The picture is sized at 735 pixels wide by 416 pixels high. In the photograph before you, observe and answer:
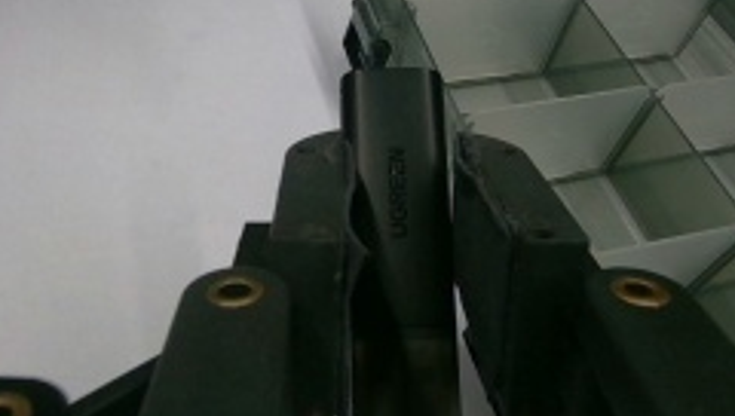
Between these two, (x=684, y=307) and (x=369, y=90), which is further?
(x=369, y=90)

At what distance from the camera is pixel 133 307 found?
7.28 inches

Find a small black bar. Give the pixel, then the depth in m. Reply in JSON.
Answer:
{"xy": [399, 243], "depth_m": 0.090}

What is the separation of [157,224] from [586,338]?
0.508ft

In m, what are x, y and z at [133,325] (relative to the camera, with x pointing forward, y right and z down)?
(0.182, -0.064, 0.032)

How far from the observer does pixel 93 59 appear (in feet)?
0.76

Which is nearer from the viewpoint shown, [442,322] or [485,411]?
[442,322]

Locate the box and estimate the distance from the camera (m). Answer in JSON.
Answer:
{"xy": [644, 117], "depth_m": 0.205}

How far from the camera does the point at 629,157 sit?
8.56 inches

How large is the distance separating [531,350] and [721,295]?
0.14 metres

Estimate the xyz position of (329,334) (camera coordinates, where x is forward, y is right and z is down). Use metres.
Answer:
(0.076, -0.004, 0.014)

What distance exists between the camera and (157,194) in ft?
0.68

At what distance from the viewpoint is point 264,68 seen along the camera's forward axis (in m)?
0.24

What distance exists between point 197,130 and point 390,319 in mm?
153

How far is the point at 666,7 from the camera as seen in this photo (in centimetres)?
24.5

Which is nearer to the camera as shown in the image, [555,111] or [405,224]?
[405,224]

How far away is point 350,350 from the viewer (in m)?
0.09

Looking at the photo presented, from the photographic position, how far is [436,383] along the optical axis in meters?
0.08

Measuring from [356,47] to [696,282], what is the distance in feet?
0.44
